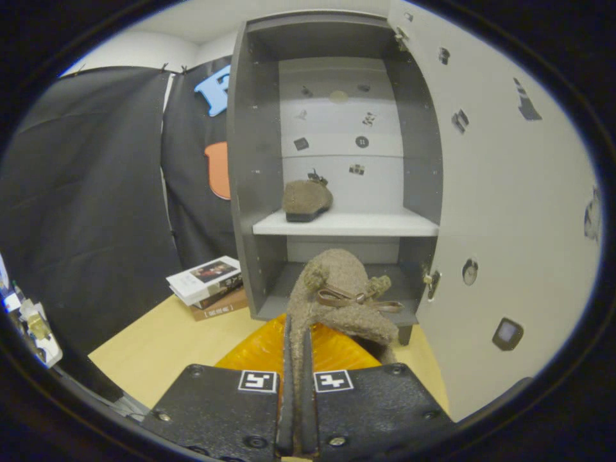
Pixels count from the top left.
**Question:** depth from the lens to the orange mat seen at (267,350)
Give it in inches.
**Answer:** 3.7 inches

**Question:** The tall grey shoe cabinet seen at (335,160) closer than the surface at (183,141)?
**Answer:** Yes

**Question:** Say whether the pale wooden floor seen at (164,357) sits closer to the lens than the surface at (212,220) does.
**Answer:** Yes

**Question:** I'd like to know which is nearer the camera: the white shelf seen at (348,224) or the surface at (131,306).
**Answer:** The white shelf seen at (348,224)

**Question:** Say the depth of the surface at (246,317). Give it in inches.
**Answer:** 21.7 inches

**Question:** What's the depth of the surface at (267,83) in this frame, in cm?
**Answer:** 41.2 centimetres

